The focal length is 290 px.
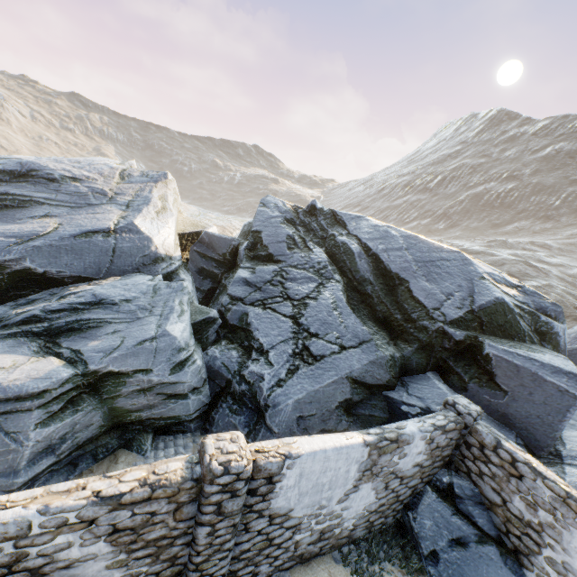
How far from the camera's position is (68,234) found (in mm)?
10273

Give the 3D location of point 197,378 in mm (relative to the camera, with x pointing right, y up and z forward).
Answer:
(-2571, -2546, 8188)

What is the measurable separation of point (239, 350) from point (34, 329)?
5.61m

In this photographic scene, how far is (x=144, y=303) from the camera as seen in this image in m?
9.05

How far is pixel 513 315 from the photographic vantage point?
34.0 feet

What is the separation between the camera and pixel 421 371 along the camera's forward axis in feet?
31.1

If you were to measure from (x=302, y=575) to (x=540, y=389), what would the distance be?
24.8 ft

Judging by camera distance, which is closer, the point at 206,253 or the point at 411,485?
the point at 411,485

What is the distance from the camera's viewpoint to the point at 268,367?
8.21 metres

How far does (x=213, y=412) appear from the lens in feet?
28.6

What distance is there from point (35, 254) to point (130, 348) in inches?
222

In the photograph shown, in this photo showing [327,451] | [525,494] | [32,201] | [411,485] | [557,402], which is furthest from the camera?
[32,201]

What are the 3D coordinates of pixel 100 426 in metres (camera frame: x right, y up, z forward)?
(-4.67, -3.43, 7.16)

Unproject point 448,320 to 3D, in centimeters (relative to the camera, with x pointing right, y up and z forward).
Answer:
(519, -104, 935)

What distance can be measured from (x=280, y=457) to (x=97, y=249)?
1010cm

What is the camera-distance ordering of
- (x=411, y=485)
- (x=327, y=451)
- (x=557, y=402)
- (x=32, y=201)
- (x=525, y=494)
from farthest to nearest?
(x=32, y=201) > (x=557, y=402) > (x=411, y=485) > (x=525, y=494) > (x=327, y=451)

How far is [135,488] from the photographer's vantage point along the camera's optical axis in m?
3.78

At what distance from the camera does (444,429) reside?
21.5ft

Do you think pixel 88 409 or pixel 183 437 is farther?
pixel 183 437

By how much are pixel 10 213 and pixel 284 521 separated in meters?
14.8

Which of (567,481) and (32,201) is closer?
(567,481)

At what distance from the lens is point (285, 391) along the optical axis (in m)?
7.59

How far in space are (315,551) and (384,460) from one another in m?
2.40
